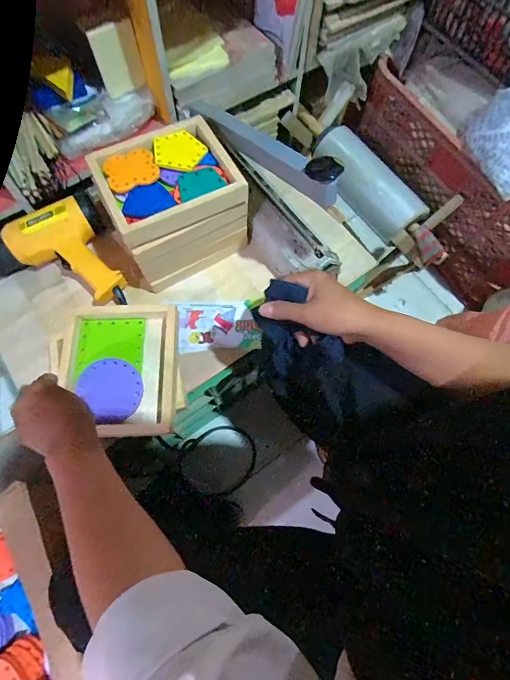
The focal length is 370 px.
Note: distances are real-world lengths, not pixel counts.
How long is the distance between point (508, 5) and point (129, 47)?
0.702 meters

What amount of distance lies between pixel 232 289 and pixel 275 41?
18.80 inches

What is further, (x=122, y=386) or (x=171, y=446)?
(x=171, y=446)

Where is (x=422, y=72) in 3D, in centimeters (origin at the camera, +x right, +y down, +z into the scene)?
(38.0, -60.6, 84.8)

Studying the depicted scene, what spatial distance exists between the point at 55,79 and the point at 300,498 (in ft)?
3.070

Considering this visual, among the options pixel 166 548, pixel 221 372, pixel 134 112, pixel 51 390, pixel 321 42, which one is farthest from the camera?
pixel 321 42

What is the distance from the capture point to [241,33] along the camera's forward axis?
0.688 metres

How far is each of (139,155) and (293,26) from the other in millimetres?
409

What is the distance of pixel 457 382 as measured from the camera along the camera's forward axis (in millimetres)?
379

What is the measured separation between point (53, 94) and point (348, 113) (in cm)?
65.7

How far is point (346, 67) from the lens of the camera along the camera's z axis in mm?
811

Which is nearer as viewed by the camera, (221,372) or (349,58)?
(221,372)

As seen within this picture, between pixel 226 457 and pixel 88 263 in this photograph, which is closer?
pixel 88 263

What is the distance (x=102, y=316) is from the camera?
1.839 feet

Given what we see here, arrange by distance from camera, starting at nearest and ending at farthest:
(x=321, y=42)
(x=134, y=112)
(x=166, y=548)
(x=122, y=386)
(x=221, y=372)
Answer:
(x=166, y=548) < (x=122, y=386) < (x=221, y=372) < (x=134, y=112) < (x=321, y=42)

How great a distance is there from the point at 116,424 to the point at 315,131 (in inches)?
31.29

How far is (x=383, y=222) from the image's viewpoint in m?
0.812

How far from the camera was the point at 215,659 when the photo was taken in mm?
211

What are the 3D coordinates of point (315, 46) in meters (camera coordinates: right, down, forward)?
(0.120, -0.579, 0.738)

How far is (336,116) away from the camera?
0.908 meters

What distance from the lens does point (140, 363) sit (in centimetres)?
54.3

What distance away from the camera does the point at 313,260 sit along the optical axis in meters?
0.577

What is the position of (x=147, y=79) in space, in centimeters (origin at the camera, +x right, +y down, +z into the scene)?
(-18.1, -44.1, 63.2)
